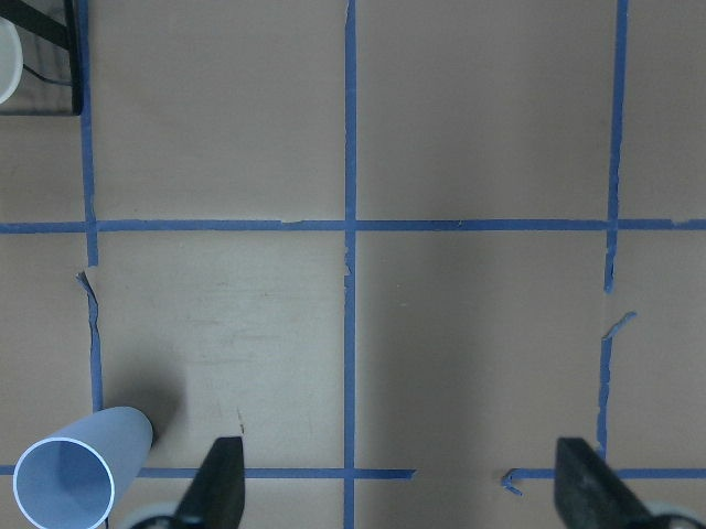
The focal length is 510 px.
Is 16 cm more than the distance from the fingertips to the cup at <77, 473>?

No.

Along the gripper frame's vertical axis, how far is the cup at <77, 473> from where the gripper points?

15.6 cm down.

